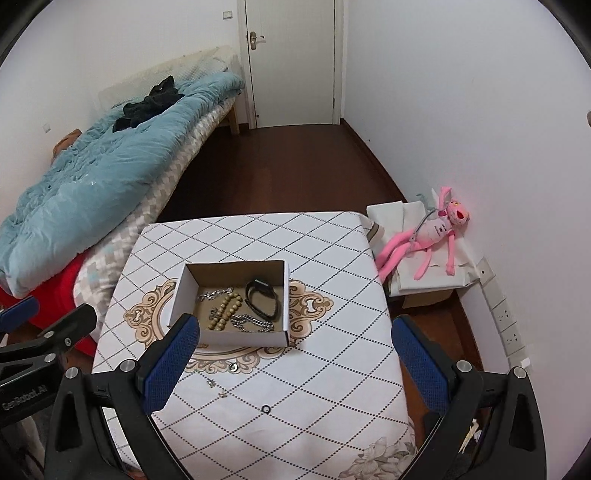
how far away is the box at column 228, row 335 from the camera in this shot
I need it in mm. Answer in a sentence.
The range from the camera to the box at column 228, row 335 is 298 millimeters.

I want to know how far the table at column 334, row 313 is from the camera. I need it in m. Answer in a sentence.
The camera is separated from the table at column 334, row 313 by 0.375 meters.

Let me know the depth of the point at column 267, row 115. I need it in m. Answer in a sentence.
The point at column 267, row 115 has a depth from the camera of 2.088 meters.

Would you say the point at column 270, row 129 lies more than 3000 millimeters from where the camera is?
no

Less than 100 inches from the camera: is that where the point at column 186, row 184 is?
yes

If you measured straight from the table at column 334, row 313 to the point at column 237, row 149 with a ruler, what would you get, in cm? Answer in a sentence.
The table at column 334, row 313 and the point at column 237, row 149 sit about 181.5 centimeters from each other.

